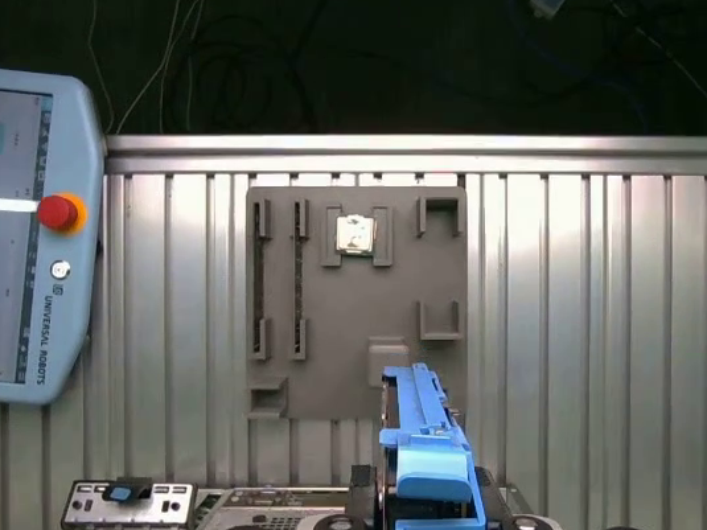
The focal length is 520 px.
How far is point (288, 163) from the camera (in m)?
0.498
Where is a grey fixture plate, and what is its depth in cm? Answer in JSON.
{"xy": [358, 303], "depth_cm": 49.0}
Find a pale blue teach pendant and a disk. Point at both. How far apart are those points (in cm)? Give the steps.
Pale blue teach pendant: at (19, 229), depth ≈ 46.4 cm
Disk: at (423, 472), depth ≈ 12.5 cm
Offset in the image plane ≈ 35.5 cm
Depth offset = 46.4 - 12.5 = 33.9 cm
Straight-line distance = √(offset in the image plane² + depth offset²) = √(35.5² + 33.9²) = 49.1 cm
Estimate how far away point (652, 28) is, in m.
1.341
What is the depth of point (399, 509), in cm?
12.6
